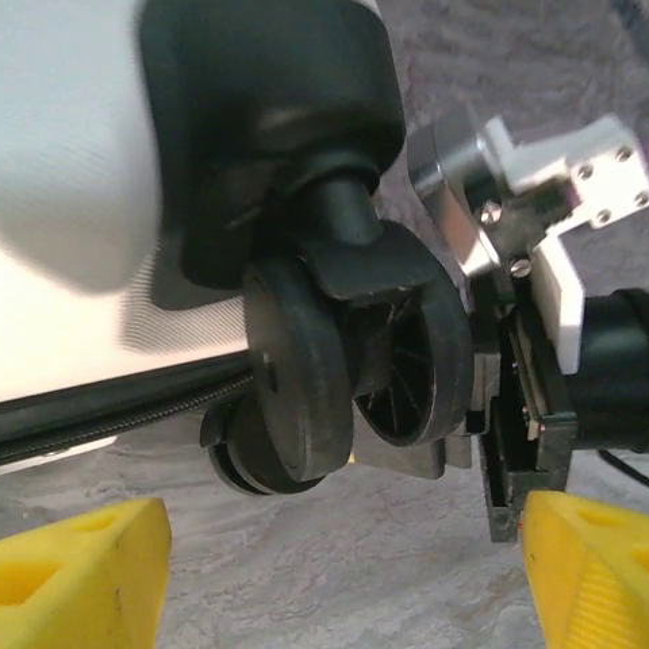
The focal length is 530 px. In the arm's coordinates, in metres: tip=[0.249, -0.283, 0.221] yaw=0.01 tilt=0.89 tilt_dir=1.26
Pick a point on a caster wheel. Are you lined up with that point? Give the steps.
Caster wheel: at (302, 392)
Spot straight below the gripper: (197, 533)
Gap right in the picture: about -0.004 m
Gap up in the picture: about 0.027 m
Picture right, in the arm's axes = (cos(yaw), sin(yaw)) = (cos(0.01), sin(0.01)) = (1.000, 0.010)
Picture up, in the arm's axes = (-sin(yaw), cos(yaw)) = (-0.010, 1.000)
Move = gap right * picture right + gap up * picture up = -0.004 * (1.000, 0.010) + 0.027 * (-0.010, 1.000) = (-0.004, 0.027) m
Goal = tip + move = (0.249, -0.283) + (-0.004, 0.027) = (0.245, -0.256) m
Distance to move = sqrt((-0.004)^2 + 0.027^2) = 0.027 m
Lined up (within 0.02 m)? 0.027 >= 0.02, so no
